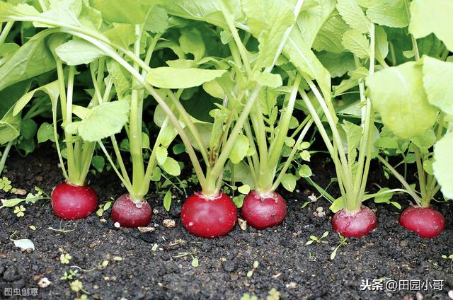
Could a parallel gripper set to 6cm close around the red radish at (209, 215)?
Yes.
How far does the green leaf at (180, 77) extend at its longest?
4.4cm.
